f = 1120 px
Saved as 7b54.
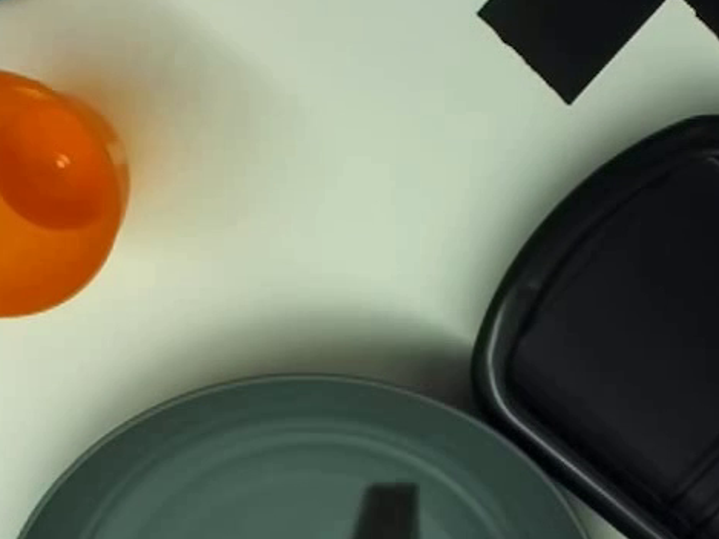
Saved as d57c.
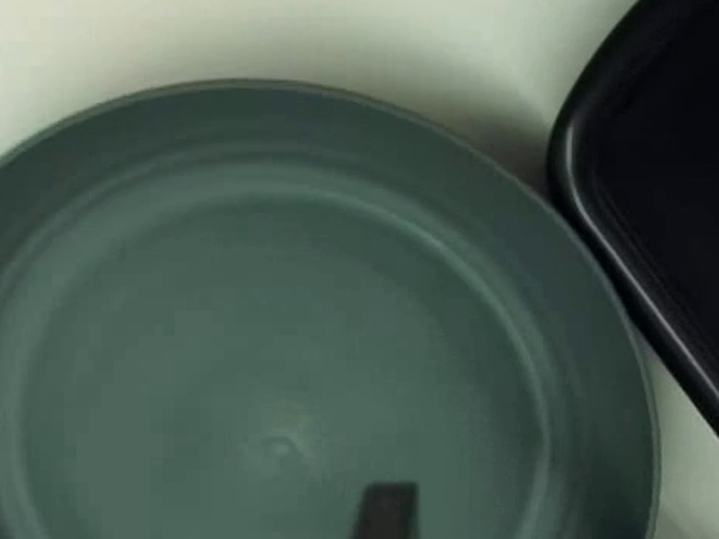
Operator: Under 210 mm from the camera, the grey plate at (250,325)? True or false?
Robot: false
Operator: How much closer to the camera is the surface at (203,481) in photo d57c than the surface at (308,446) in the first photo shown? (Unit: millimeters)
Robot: 65
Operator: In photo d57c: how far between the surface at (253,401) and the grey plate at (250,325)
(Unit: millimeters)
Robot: 27
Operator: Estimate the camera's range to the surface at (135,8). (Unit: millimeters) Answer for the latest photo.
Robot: 369
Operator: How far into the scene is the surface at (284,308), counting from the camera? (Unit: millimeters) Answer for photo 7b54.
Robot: 461
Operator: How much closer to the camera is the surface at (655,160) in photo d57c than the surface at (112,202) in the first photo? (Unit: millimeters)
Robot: 69
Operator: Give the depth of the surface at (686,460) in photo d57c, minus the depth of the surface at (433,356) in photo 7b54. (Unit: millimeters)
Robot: -82
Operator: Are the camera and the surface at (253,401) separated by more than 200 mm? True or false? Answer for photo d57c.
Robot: true
